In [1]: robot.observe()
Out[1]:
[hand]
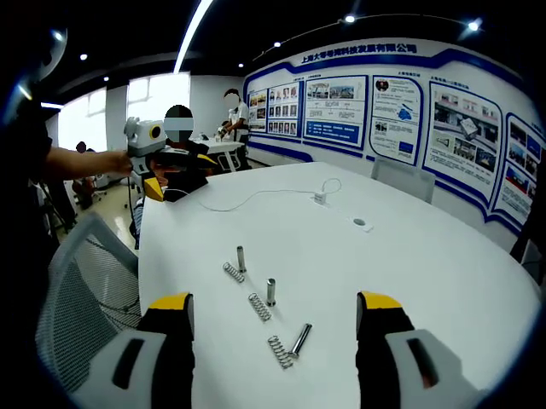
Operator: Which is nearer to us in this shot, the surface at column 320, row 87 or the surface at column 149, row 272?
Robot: The closer one is the surface at column 149, row 272.
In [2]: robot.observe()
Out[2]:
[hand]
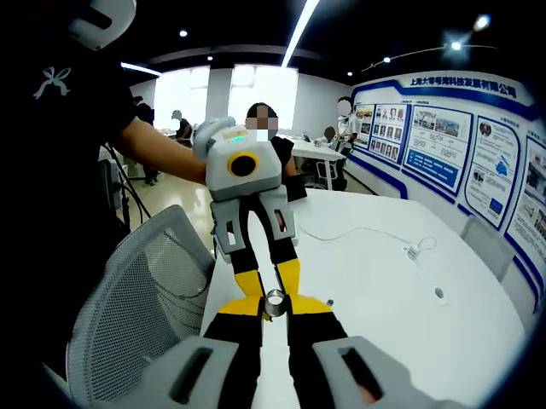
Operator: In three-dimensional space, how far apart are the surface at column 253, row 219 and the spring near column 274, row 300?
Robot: Roughly 0.48 m in a straight line.
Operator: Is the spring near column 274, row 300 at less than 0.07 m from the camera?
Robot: Nope.
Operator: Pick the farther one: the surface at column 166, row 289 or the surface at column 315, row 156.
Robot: The surface at column 315, row 156 is the more distant one.
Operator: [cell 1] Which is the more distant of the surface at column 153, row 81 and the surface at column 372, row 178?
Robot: The more distant is the surface at column 153, row 81.
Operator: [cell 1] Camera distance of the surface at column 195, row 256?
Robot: Depth: 0.36 m.
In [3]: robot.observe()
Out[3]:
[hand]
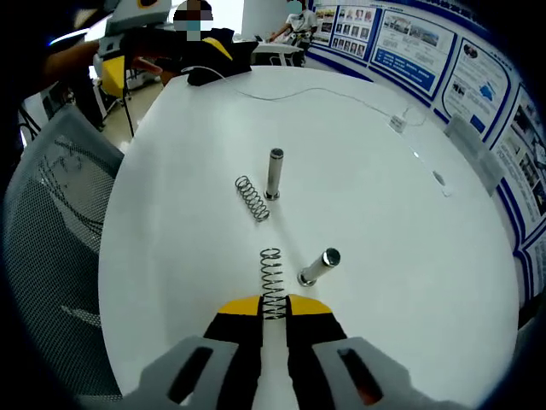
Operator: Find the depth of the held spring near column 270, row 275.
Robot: 0.15 m or so.
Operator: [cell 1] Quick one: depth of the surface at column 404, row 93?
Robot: The depth is 1.34 m.
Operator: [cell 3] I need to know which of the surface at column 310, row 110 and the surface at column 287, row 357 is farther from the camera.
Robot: The surface at column 310, row 110 is further away.
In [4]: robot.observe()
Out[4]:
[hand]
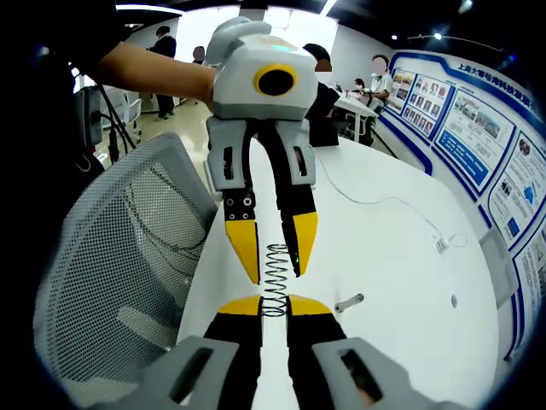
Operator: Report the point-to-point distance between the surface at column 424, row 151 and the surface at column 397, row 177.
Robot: approx 2.56 m
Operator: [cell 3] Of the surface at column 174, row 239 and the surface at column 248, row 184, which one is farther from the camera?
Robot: The farther one is the surface at column 248, row 184.
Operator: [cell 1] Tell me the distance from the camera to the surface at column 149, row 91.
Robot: The surface at column 149, row 91 sits about 2.83 m away.
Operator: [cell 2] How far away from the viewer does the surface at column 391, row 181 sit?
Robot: About 2.69 m from the camera.
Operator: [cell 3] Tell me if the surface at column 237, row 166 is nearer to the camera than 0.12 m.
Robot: Nope.
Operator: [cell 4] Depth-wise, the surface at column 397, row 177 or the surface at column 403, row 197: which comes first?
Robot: The surface at column 403, row 197.
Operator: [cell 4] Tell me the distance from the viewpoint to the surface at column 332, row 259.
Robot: Roughly 0.29 m from the viewpoint.
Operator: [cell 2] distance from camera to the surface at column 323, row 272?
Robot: It's 0.40 m away.
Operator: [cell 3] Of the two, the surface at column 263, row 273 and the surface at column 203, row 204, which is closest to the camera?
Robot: The surface at column 263, row 273 is nearer.
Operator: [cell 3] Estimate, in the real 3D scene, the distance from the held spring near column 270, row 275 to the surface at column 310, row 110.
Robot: Around 0.32 m, point to point.
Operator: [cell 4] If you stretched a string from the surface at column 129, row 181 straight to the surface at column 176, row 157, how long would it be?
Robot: Estimated: 0.08 m.
